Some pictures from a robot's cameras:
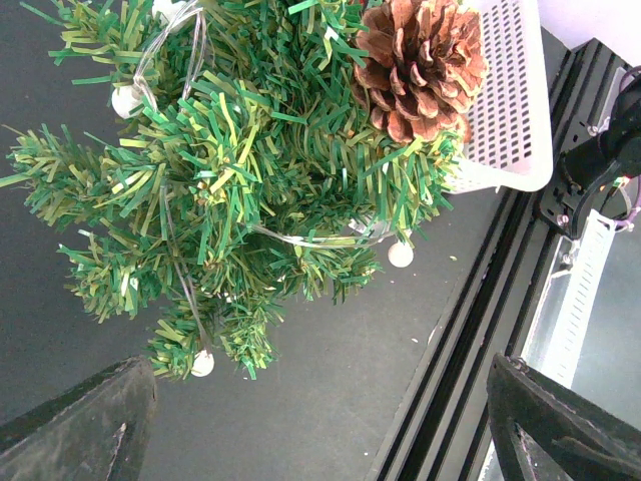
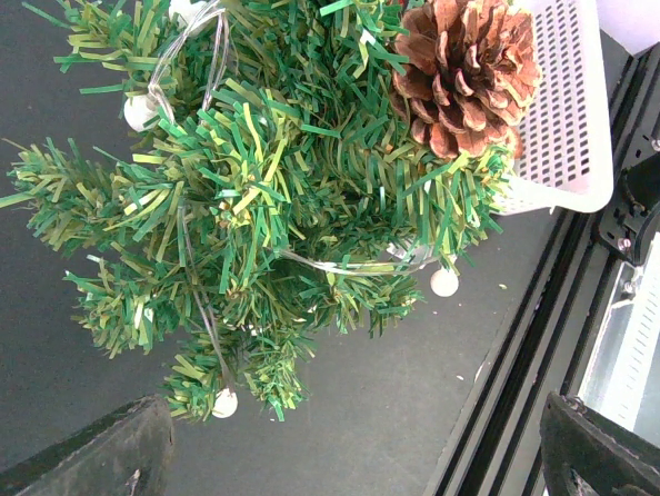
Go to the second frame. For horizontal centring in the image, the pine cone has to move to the left.
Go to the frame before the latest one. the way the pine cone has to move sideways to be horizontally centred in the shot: left.
